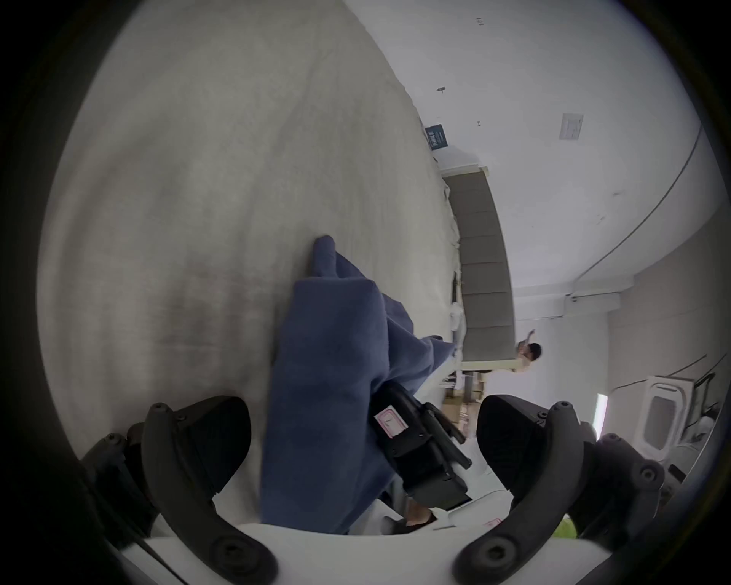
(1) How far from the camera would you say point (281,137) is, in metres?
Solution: approx. 0.099 m
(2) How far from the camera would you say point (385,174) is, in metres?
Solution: approx. 0.254 m
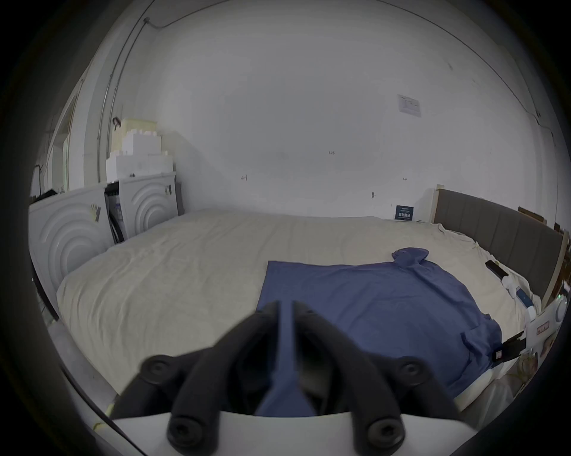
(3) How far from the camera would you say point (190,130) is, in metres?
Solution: approx. 1.140 m
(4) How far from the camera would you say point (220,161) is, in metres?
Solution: approx. 1.205 m
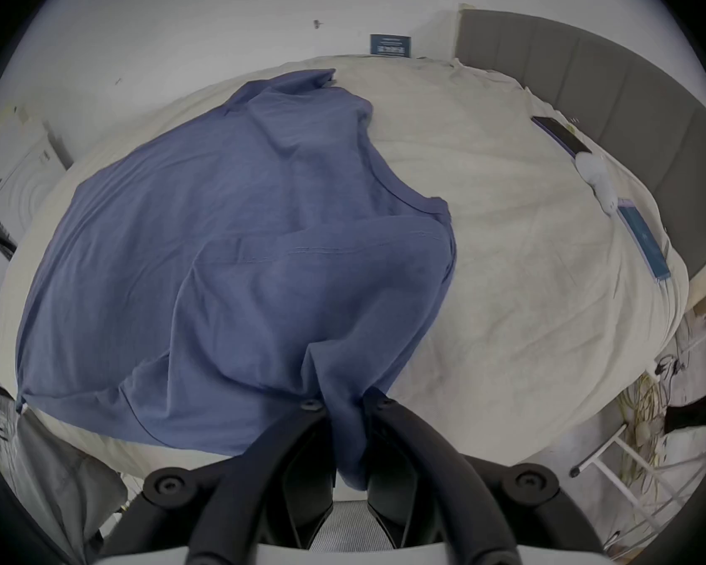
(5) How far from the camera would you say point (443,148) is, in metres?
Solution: approx. 0.227 m
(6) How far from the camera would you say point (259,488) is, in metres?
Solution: approx. 0.040 m
